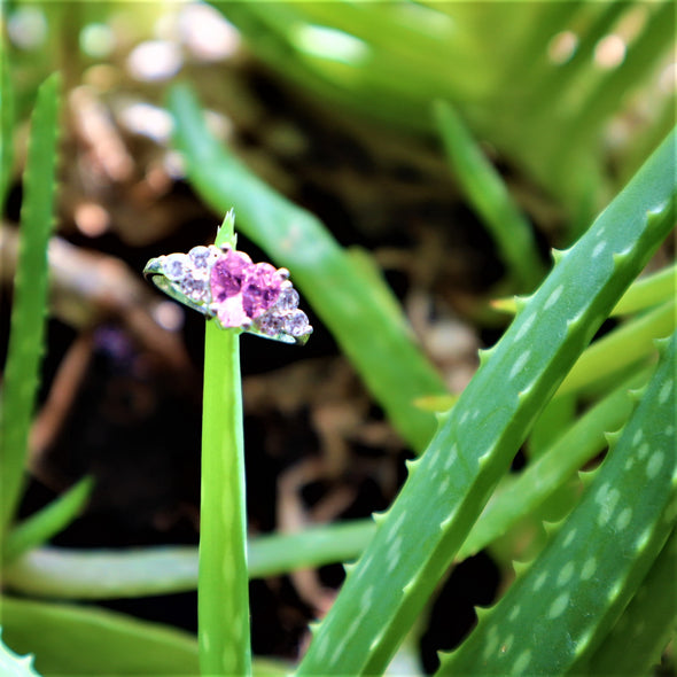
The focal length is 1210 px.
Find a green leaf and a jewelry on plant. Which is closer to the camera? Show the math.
Green leaf: pixel (491, 200), depth: about 25.6 cm
Jewelry on plant: pixel (233, 292), depth: about 13.8 cm
Comparison: 13.8 < 25.6
Answer: jewelry on plant
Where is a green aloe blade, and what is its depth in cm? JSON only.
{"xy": [314, 272], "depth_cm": 22.7}
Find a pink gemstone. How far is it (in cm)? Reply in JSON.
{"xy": [261, 288], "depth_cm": 13.9}
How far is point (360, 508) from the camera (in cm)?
26.9
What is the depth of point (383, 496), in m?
0.269
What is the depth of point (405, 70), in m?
0.287
